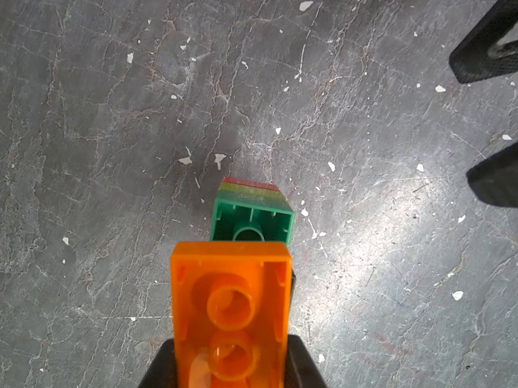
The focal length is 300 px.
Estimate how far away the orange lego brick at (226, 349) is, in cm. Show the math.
Physical size ≈ 3.1 cm
Edge pixels: (175, 349), (286, 350)
Apparent size = √((286 − 175)² + (350 − 349)²) = 111 px
Distance = focal length × physical size ÷ apparent size = 300 × 3.1 ÷ 111 = 8.4 cm
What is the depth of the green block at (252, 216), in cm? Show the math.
Physical size ≈ 3.2 cm
Edge pixels: (213, 211), (293, 222)
Apparent size = √((293 − 213)² + (222 − 211)²) = 81 px
Distance = focal length × physical size ÷ apparent size = 300 × 3.2 ÷ 81 = 11.9 cm
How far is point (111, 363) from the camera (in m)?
0.246
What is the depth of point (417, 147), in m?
0.208
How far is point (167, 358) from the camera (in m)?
0.081
